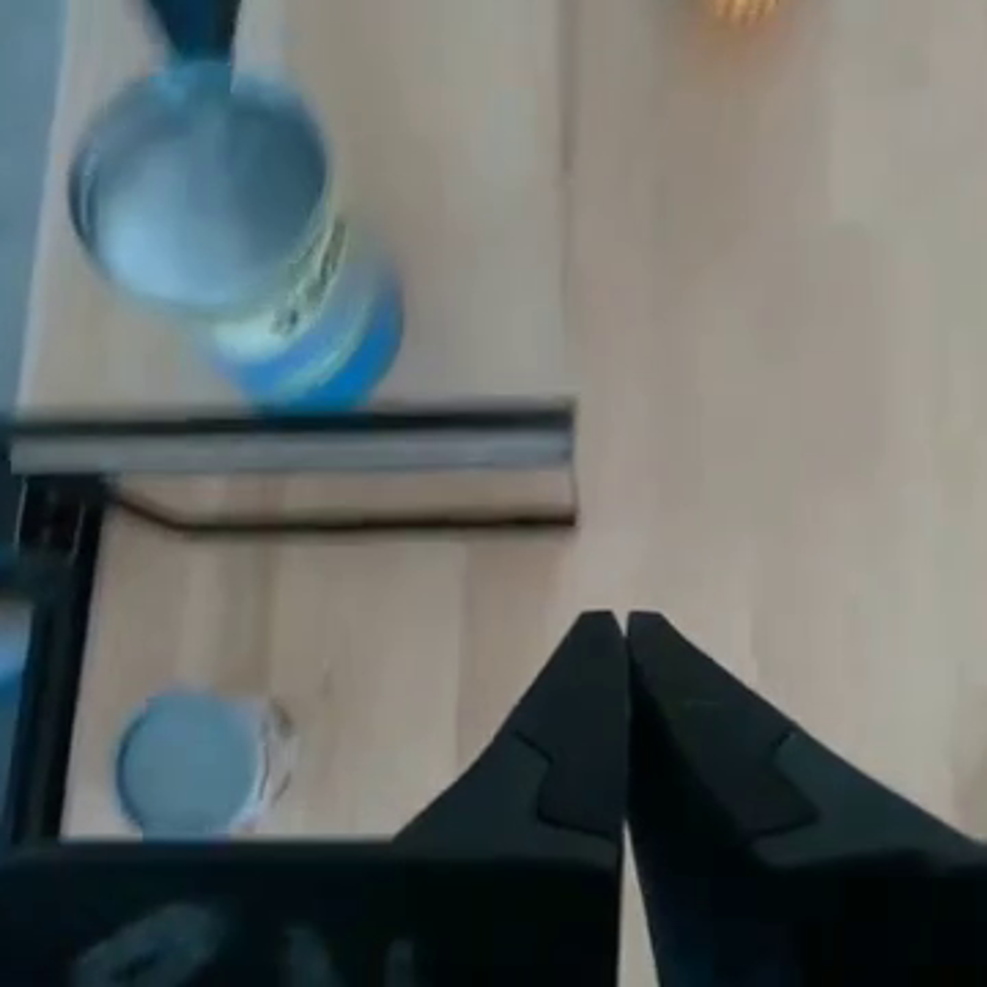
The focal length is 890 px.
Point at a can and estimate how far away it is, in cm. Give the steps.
Pixel: (217, 231)
Endpoints: (145, 77), (314, 406)
Apparent span = sqrt((314 - 145)**2 + (406 - 77)**2) = 370 px
Real span ~ 10.1 cm
Distance from the camera = focal length * real span / apparent span = 890 * 10.1 / 370 = 24.3 cm
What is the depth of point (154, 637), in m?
0.449
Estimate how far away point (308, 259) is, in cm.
22.7
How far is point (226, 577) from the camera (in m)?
0.453
